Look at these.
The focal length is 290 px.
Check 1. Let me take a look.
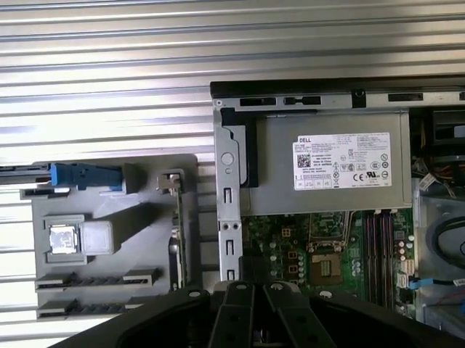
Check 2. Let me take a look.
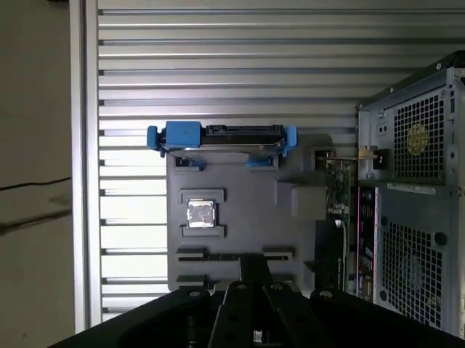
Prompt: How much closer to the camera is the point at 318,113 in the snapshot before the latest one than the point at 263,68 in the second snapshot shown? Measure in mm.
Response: 156 millimeters.

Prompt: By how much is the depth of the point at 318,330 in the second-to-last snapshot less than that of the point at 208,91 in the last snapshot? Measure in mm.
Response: 299 millimeters.

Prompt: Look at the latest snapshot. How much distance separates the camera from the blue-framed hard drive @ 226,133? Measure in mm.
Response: 226 millimeters.

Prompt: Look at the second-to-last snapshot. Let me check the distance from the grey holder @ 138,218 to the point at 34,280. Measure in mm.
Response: 192 millimeters.

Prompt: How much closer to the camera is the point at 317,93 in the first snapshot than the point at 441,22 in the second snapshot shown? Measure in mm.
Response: 167 millimeters.

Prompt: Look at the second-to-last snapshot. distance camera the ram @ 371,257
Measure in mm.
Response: 365 millimeters.

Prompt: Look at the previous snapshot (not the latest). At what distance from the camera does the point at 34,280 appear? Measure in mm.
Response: 380 millimeters.

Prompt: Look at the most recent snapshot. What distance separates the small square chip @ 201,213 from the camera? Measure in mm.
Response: 361 millimeters.

